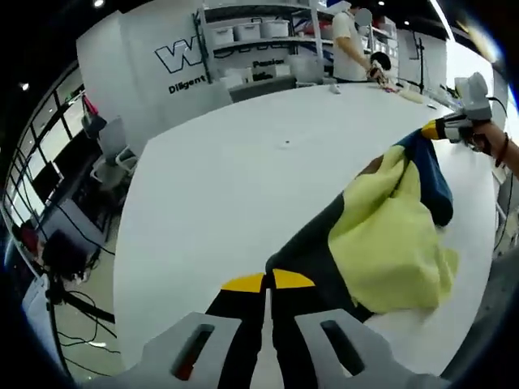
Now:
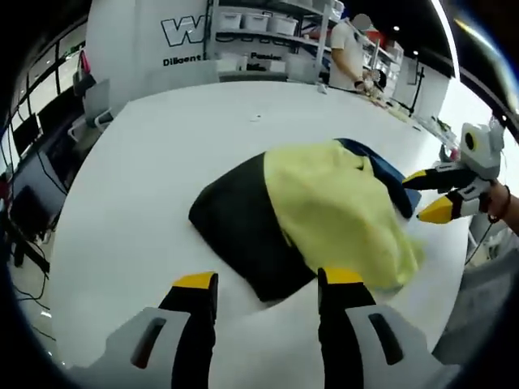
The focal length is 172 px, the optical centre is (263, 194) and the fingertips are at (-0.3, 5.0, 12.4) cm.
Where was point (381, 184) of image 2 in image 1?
[427, 211]
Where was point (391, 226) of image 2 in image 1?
[435, 255]
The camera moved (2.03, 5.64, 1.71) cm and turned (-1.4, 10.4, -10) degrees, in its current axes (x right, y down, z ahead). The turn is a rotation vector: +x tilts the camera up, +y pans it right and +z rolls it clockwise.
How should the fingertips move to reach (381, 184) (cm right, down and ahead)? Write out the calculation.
Match in image 1: (427, 211)
Lens distortion: too large to triangulate
Depth by eye ≈ 18.3 cm
Right of the camera ≈ 15.2 cm
Down from the camera ≈ -1.3 cm
Offset = (right, down, depth) - fingertips = (15.2, -1.3, 18.3) - (-0.3, 5.0, 12.4) = (15.5, -6.3, 5.9) cm
If I closed now, would that point be between the fingertips? no
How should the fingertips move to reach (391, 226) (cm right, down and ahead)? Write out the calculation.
Match in image 1: (435, 255)
Lens distortion: too large to triangulate
Depth by eye ≈ 14.9 cm
Right of the camera ≈ 14.1 cm
Down from the camera ≈ 3.6 cm
Offset = (right, down, depth) - fingertips = (14.1, 3.6, 14.9) - (-0.3, 5.0, 12.4) = (14.4, -1.4, 2.5) cm
If I closed now, would that point be between the fingertips? no
